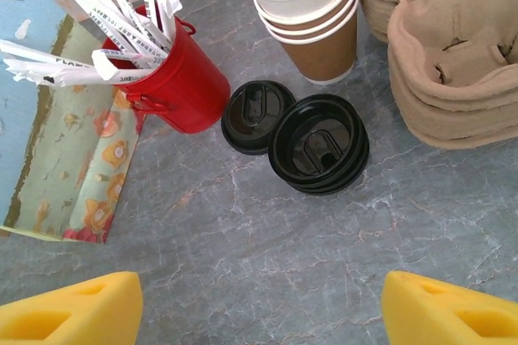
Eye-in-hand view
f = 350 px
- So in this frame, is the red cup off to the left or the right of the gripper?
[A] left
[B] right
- [A]
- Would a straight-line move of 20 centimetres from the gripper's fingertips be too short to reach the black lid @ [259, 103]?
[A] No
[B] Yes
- [B]
